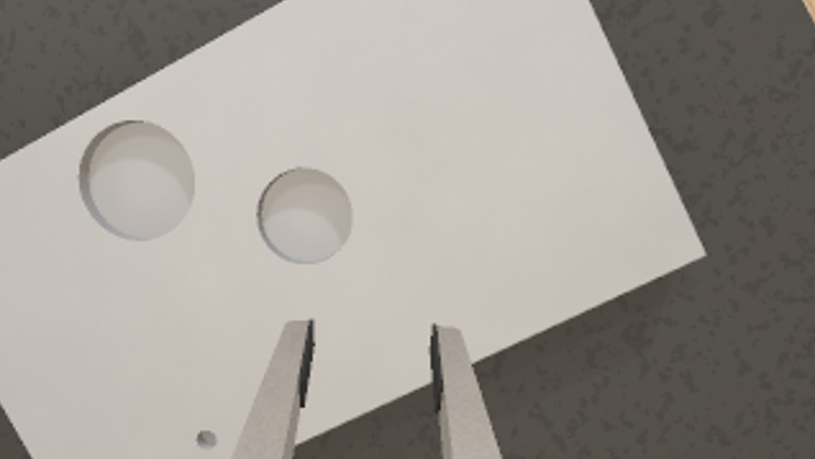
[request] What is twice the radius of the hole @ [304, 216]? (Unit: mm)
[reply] About 28 mm
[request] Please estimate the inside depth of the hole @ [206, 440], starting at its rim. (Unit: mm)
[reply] About 5 mm
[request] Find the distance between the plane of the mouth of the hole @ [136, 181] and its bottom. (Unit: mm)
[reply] About 5 mm
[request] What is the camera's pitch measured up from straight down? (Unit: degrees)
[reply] About 6 degrees
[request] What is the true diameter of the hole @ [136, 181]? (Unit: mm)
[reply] About 35 mm
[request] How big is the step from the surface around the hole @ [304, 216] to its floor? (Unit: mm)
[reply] About 6 mm
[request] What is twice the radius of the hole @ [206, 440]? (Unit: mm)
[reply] About 6 mm
